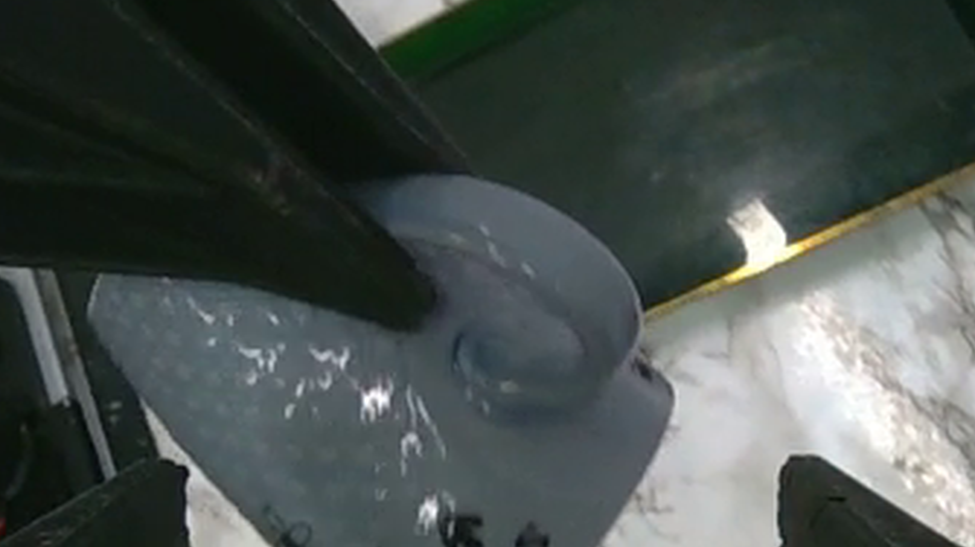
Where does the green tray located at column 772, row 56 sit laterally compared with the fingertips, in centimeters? 11.3 centimeters to the right
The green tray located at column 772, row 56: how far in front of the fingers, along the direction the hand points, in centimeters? 31.7 centimeters
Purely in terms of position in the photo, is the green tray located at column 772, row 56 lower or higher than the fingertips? higher
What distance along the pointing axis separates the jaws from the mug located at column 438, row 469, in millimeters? 14 millimeters
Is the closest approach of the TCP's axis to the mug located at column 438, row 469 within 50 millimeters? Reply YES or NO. YES
